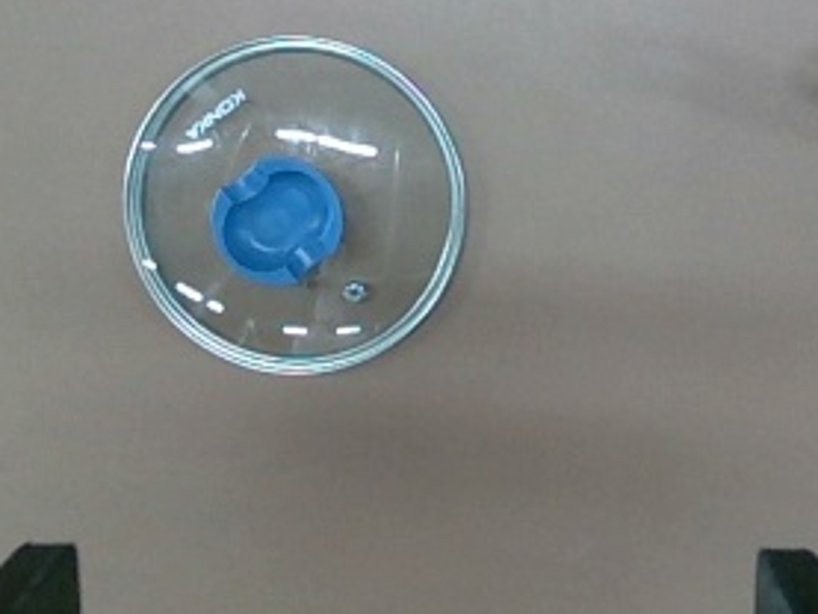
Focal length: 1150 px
For the blue knob, the width is 0.059 m.
Seen from the camera, the blue knob lies at a depth of 0.537 m.
